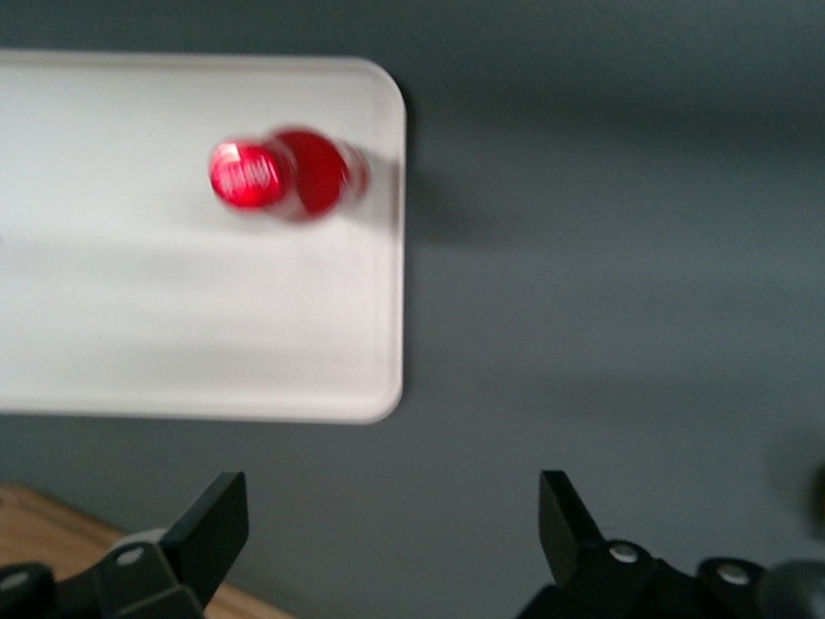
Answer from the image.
### Moving forward 6 inches along where it's aimed, does the hand stay short of the tray at x=259, y=350? Write None for anything that's not in the picture.
yes

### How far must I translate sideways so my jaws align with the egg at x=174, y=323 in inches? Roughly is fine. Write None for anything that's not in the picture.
None

### Does the extended centerline of the gripper come within 2 inches of the coke bottle at x=277, y=178? Write None for anything that's not in the picture.
no

